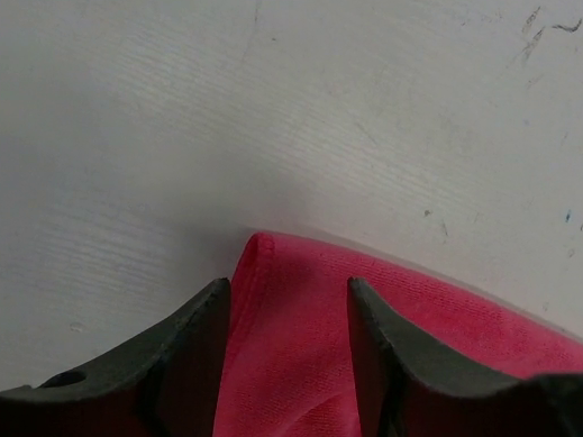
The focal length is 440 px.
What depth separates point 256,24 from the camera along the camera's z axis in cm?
17.0

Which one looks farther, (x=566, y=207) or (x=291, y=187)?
(x=566, y=207)

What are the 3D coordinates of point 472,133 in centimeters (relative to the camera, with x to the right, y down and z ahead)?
(8.2, -3.9, 19.3)

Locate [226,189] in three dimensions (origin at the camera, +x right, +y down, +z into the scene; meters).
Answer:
(-0.026, -0.012, 0.178)

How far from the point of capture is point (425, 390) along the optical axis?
60mm

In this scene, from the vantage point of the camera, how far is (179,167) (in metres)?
0.174

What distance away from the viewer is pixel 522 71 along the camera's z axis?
0.634 feet

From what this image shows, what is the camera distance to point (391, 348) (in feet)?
0.282

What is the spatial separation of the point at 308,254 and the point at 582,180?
0.472ft

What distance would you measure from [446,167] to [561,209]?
0.068 m

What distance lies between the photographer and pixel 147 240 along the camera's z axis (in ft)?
0.578

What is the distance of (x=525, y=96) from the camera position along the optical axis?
7.69 inches

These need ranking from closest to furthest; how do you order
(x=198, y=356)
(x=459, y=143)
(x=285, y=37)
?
(x=198, y=356), (x=285, y=37), (x=459, y=143)

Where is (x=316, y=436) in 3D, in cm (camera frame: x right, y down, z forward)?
(1.1, 9.9, 19.9)

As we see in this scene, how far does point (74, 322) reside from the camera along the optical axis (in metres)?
0.176

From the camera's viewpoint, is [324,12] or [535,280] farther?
[535,280]

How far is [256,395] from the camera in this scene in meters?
0.188

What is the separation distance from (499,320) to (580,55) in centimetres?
13.1

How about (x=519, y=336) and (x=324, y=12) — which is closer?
(x=324, y=12)

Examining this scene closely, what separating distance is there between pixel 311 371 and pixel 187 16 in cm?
15.1

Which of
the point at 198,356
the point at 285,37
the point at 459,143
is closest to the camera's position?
the point at 198,356

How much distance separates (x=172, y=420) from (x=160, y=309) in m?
0.105

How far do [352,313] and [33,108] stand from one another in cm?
13.4
